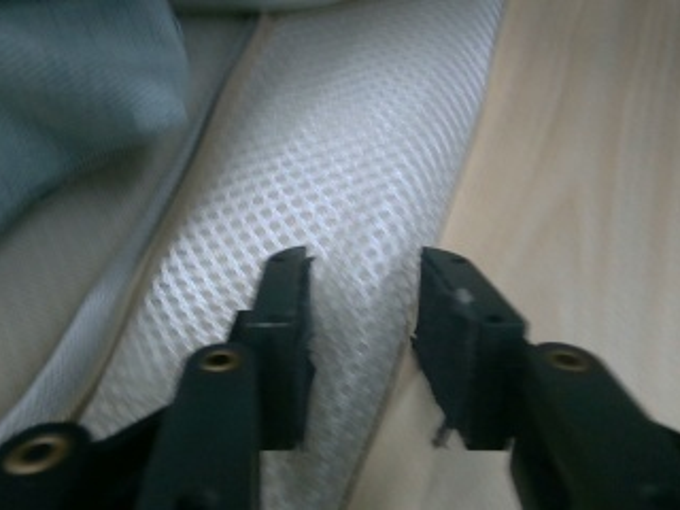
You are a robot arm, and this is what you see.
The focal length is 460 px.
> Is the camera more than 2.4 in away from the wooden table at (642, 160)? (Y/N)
Y
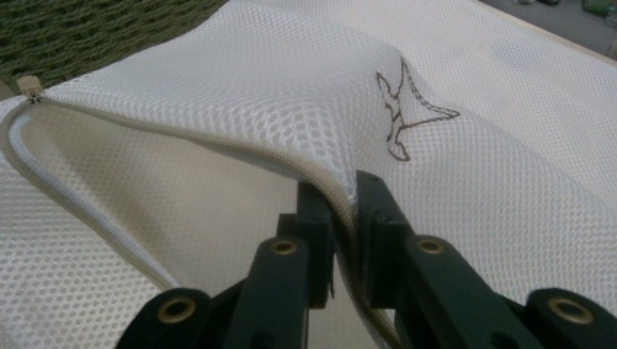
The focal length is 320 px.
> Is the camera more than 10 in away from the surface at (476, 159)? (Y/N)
N
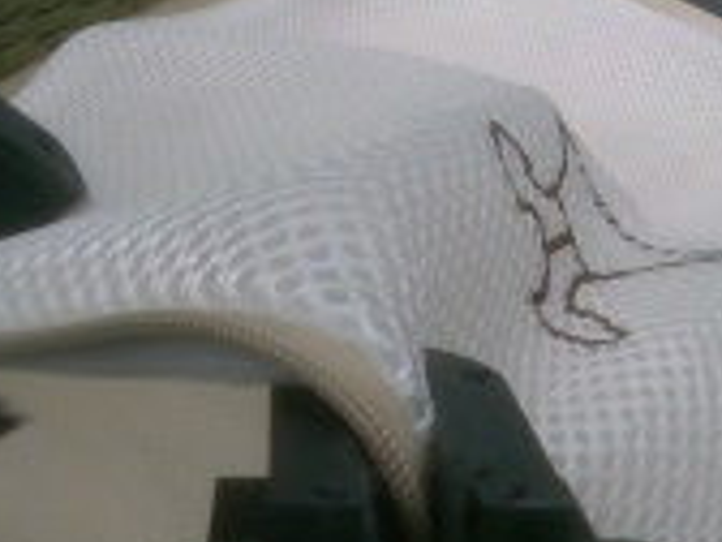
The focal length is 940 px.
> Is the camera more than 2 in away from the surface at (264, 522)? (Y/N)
Y
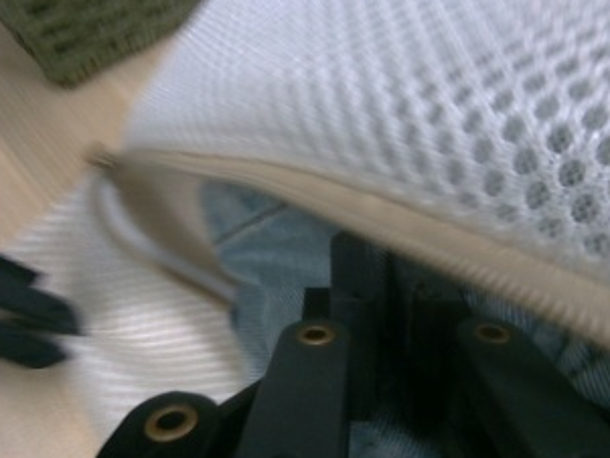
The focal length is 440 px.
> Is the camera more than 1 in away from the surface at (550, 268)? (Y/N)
Y
